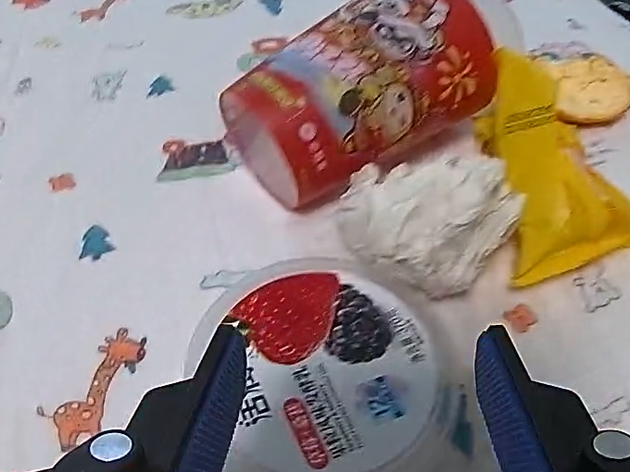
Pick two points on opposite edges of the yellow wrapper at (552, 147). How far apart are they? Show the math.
Actual size ~ 8.9 cm
Edge pixels: (523, 55), (589, 262)
Apparent size = sqrt((589 - 523)**2 + (262 - 55)**2) = 217 px
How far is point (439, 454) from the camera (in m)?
0.174
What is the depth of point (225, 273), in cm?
21.8
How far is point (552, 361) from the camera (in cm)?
20.0
